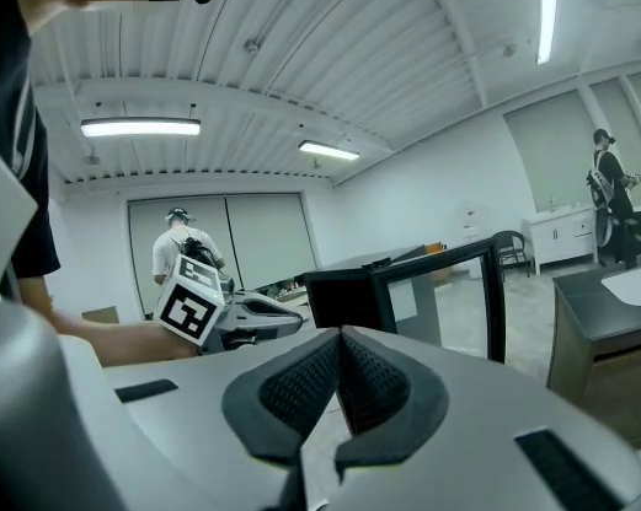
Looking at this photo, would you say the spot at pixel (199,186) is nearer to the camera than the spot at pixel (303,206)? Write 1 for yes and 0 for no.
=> 1
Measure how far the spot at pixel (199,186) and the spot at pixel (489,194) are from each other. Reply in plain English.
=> I get 17.2 feet.
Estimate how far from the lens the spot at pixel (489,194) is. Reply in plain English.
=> It's roughly 7.5 feet from the lens.
